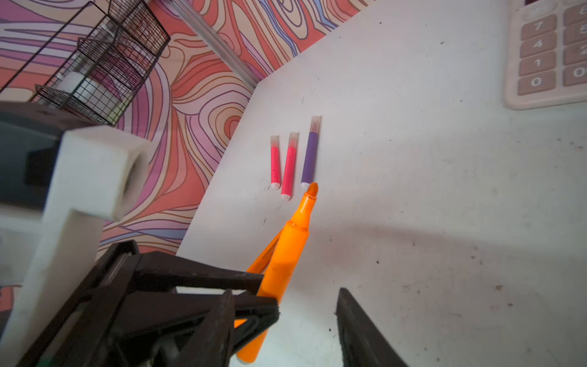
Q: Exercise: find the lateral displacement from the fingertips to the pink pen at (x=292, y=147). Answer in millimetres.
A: Right 23 mm.
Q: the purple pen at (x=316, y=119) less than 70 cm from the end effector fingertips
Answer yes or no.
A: Yes.
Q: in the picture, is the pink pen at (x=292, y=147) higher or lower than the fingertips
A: Higher.
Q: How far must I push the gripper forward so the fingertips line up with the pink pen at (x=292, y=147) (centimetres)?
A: 29.4 cm.
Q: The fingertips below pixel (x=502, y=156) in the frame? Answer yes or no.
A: Yes.
